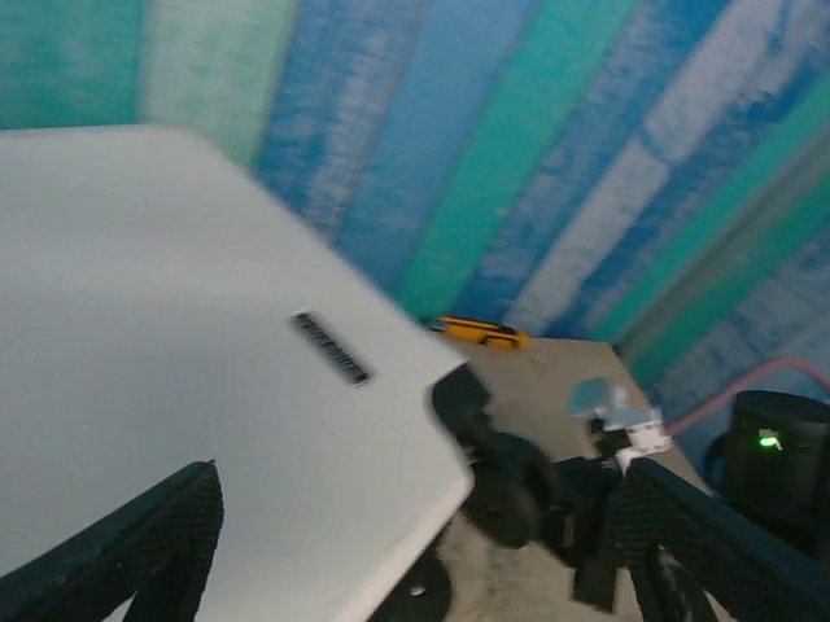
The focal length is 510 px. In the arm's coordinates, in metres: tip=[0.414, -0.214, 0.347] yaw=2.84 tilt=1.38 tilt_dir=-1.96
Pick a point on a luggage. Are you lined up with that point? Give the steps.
Luggage: pixel (156, 324)
Where the gripper would land if lowered vertically: below the picture
Offset right in the picture: about -0.086 m
Offset up in the picture: about 0.131 m
Picture right, in the arm's axes = (cos(yaw), sin(yaw)) = (cos(2.84), sin(2.84)) = (-0.955, 0.297)
Picture up, in the arm's axes = (-sin(yaw), cos(yaw)) = (-0.297, -0.955)
Move = offset right * picture right + offset up * picture up = -0.086 * (-0.955, 0.297) + 0.131 * (-0.297, -0.955) = (0.043, -0.151) m
New position = tip + move = (0.414, -0.214) + (0.043, -0.151) = (0.457, -0.365) m
Length of the move = sqrt(0.043^2 + (-0.151)^2) = 0.157 m
Lined up (within 0.02 m)? 0.157 >= 0.02, so no
